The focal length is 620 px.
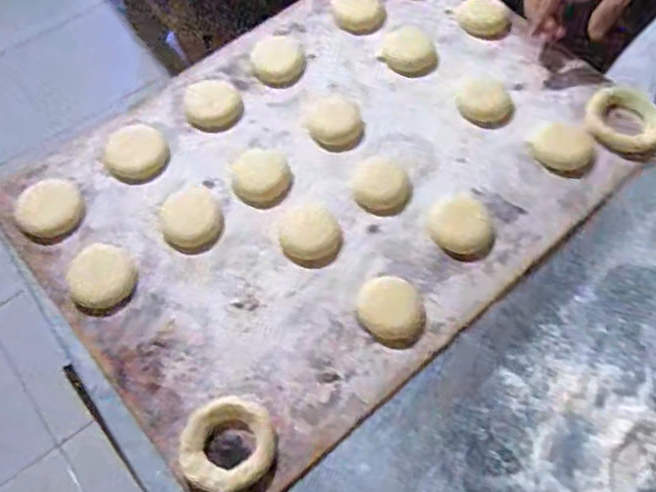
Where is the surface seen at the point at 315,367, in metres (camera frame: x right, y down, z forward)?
(-0.011, 0.105, 0.543)

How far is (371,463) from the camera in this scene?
510mm

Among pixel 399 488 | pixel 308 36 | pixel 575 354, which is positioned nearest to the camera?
pixel 399 488

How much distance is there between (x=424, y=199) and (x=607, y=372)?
9.05 inches

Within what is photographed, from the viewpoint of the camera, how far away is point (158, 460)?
1.711 ft

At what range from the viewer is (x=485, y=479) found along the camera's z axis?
0.507 meters

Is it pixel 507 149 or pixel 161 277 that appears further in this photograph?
pixel 507 149

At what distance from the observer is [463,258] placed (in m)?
0.591

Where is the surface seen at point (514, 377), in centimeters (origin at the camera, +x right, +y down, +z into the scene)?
(16.4, 11.5, 54.6)

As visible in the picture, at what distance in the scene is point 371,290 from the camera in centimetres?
57.2

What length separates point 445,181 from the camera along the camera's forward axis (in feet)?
2.073

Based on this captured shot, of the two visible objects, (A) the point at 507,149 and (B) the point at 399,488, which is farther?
(A) the point at 507,149

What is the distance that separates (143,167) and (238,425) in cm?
28.5

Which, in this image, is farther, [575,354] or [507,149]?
[507,149]

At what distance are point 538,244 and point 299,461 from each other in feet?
0.995

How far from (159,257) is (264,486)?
231mm

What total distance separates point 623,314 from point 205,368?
0.386 m

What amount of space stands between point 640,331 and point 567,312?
0.066 metres

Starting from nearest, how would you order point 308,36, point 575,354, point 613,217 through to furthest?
point 575,354 → point 613,217 → point 308,36

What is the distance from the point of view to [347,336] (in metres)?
0.554

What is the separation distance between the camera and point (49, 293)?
1.929 ft

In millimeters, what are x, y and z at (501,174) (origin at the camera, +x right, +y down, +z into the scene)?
(179, -74, 639)

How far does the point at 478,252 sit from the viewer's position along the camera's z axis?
0.592m
